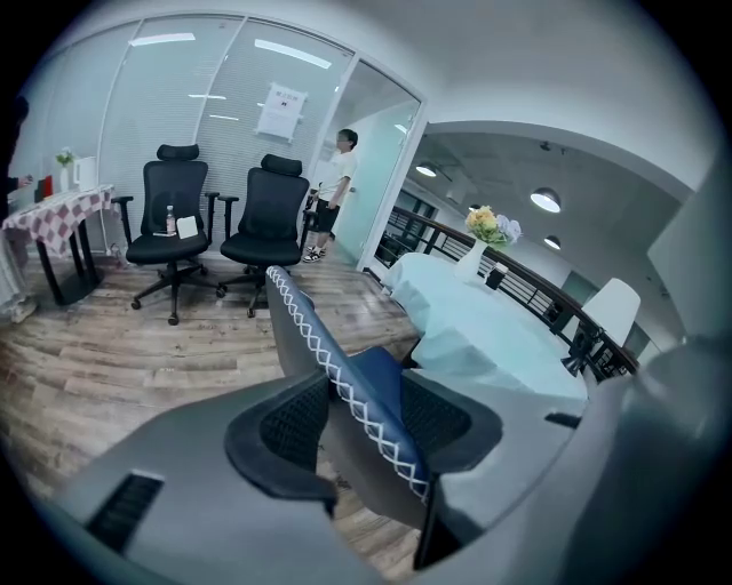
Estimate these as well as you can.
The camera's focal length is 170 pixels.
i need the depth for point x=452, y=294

51.5 cm.

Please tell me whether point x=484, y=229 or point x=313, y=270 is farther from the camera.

Point x=313, y=270.

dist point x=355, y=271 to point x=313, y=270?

61.0 cm.

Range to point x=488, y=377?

29.0 cm.

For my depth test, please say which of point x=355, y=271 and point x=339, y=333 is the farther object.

Point x=355, y=271.

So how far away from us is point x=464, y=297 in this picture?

53.7 cm.

